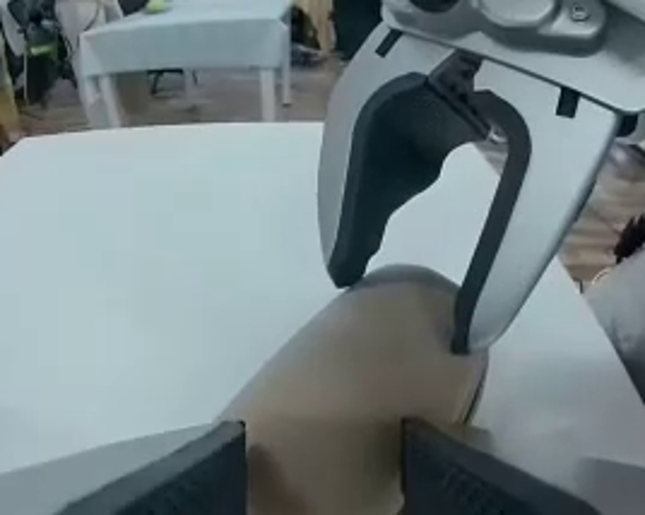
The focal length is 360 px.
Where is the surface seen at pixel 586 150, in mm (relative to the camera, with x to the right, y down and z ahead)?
(77, -31, 89)

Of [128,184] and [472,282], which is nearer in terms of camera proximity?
[472,282]

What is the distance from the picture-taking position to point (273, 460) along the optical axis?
3.85 inches

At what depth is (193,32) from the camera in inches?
45.73

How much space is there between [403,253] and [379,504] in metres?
0.179

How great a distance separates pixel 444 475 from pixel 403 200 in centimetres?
11.9

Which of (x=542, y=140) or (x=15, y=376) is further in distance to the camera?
(x=15, y=376)

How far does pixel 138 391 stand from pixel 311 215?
17.4 centimetres

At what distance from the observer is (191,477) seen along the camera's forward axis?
66mm

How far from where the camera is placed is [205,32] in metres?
1.166

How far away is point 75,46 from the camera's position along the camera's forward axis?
127.6 cm

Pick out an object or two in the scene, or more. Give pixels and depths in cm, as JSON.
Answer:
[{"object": "case", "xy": [340, 407], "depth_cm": 10.2}]

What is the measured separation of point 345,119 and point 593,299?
258mm

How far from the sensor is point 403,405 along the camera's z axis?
0.105 metres

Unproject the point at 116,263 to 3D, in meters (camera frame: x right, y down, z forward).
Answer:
(-0.145, 0.005, 0.238)

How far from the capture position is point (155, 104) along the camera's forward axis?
8.223ft

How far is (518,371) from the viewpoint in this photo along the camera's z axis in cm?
17.9

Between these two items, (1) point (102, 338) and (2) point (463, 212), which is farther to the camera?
(2) point (463, 212)
